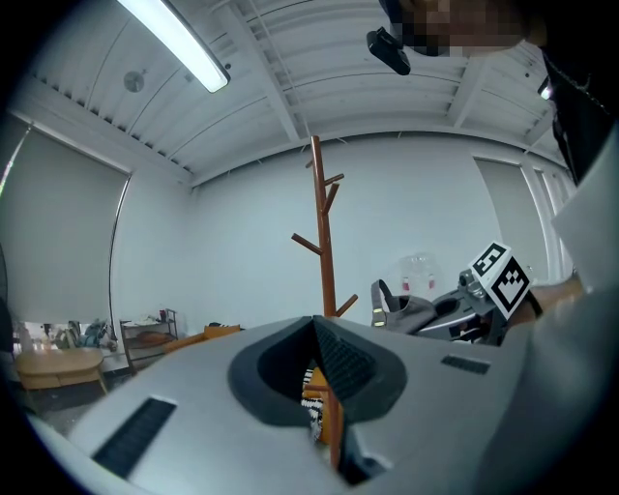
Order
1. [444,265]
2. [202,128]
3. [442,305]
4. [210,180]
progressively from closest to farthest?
[442,305] → [444,265] → [202,128] → [210,180]

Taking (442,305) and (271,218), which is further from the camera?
(271,218)

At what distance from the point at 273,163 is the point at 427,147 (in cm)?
192.7

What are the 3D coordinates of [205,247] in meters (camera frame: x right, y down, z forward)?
(-1.486, 0.007, 1.786)

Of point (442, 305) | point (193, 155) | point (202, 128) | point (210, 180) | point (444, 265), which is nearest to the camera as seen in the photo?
point (442, 305)

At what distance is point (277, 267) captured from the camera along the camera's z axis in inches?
57.56

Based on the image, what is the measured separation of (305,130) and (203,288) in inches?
93.55

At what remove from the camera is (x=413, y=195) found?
1.215m

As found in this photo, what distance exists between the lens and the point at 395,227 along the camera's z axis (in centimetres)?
121.8

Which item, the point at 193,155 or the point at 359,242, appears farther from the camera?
the point at 193,155

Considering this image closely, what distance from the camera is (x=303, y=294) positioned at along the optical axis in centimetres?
134.6

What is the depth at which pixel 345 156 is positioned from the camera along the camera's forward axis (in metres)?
1.471

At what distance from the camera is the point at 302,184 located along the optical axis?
5.088 feet

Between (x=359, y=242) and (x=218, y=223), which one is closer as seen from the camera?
(x=359, y=242)

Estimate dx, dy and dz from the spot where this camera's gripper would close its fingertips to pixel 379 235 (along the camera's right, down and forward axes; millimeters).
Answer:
(606, -163, 1135)

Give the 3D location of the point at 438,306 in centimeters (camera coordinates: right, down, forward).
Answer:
(21.5, 10.1, 19.1)

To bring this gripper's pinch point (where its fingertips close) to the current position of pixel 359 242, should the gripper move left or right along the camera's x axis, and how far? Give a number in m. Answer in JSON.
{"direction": "right", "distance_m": 0.424}

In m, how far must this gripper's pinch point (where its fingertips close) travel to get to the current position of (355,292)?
1.215

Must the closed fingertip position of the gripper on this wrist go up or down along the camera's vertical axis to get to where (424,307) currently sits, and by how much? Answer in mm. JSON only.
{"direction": "down", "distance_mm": 39}

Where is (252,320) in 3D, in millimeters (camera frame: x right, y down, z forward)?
(-635, 793, 1423)

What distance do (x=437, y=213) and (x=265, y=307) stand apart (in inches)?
77.22

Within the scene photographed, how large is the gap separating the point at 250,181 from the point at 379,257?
1.798 m

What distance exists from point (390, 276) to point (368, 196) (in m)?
0.783

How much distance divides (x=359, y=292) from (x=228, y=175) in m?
2.360

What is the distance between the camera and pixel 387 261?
1.188 meters

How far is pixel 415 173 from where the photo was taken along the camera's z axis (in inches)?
48.77

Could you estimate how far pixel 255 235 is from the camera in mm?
1596
